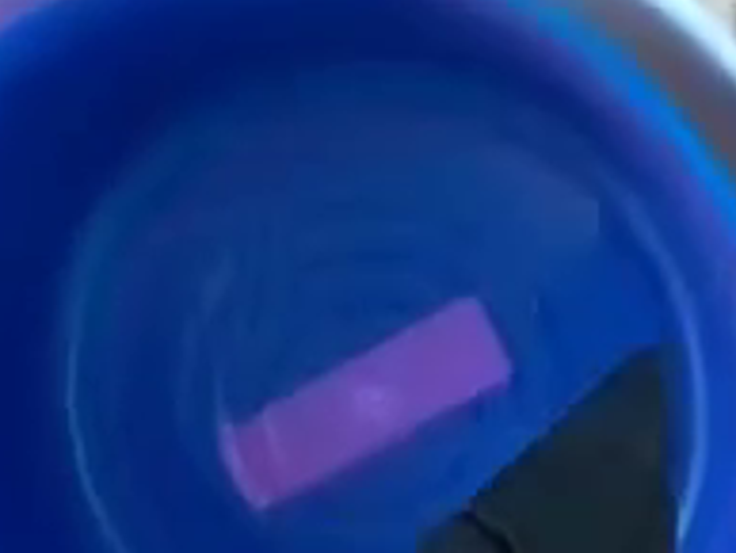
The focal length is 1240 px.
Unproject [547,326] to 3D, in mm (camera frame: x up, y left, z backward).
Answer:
(-7, -25, -171)

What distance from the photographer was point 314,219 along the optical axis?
0.182m

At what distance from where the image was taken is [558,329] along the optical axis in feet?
0.559

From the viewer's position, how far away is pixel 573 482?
3.09 inches

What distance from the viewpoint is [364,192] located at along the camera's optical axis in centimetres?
17.9

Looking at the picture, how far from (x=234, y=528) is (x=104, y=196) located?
0.169 feet

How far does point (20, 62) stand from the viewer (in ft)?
0.548

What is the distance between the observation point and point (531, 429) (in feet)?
0.569

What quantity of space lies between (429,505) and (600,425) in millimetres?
97

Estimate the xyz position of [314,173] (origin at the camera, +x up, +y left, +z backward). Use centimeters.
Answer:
(1.5, 0.7, -18.0)

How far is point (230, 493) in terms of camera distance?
0.193 meters

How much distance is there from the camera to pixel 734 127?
0.127 meters

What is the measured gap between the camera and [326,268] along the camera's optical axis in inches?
7.21

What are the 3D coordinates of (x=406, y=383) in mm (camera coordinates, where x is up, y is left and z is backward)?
(-15, -6, -181)

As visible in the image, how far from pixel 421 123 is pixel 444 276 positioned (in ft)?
0.071
